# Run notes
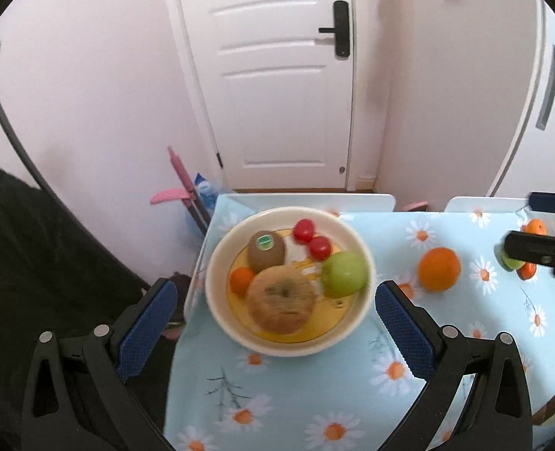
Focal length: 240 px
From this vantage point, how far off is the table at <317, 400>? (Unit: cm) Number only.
19.6
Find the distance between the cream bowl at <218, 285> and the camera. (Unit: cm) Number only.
27.5
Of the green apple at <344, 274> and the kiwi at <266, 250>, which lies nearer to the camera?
green apple
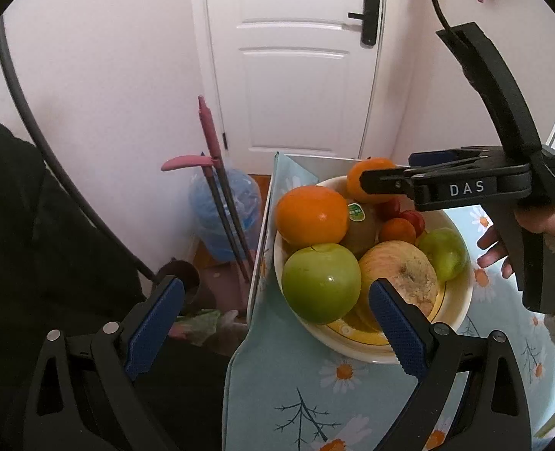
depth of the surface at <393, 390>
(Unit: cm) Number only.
14.3
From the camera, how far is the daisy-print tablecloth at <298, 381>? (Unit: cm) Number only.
15.8
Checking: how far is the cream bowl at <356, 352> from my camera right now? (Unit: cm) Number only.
13.9
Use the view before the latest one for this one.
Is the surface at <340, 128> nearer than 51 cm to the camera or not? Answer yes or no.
no
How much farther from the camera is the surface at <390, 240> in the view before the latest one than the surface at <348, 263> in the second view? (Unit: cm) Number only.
17.2
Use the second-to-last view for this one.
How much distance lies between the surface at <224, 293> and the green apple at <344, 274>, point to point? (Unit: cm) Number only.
14.5
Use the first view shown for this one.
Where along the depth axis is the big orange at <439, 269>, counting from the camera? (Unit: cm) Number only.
22.8
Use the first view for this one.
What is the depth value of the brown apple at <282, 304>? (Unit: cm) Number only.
20.9
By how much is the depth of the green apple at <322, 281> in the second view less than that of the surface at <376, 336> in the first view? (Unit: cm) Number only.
10.4
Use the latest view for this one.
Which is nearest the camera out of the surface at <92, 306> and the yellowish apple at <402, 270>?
yellowish apple at <402, 270>
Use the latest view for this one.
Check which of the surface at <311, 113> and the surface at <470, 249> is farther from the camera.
surface at <311, 113>
